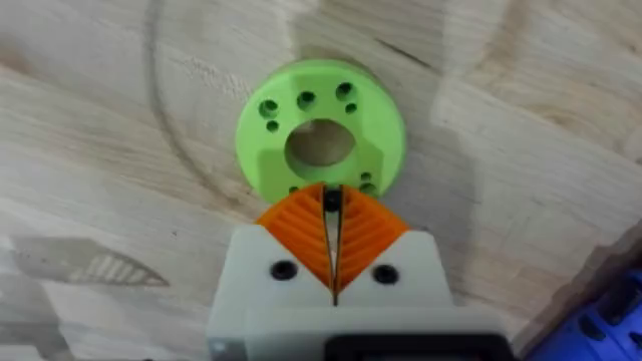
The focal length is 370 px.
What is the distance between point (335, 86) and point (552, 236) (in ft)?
0.592

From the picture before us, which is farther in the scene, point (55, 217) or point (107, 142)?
point (55, 217)

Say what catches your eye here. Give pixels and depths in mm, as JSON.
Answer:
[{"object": "green holed disc", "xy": [321, 135], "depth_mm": 205}]

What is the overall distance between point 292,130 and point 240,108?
0.036 meters

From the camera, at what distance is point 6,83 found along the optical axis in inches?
7.65

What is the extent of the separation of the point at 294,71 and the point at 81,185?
0.514 feet

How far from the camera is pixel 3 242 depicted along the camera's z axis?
0.822ft

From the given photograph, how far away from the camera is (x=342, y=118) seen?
0.181 m

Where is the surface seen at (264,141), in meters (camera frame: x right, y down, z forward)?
(-0.031, -0.017, 0.187)

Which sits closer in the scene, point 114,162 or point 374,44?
point 374,44

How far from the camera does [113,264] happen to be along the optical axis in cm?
26.0

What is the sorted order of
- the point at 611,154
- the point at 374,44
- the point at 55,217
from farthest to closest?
the point at 55,217, the point at 611,154, the point at 374,44

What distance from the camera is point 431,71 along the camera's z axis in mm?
188

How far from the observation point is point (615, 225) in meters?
0.237

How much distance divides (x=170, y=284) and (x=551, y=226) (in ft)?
0.876

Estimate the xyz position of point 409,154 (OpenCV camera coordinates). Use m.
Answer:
(0.049, -0.012, 0.213)

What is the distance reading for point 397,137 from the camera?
186mm

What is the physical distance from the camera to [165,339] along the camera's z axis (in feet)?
0.993
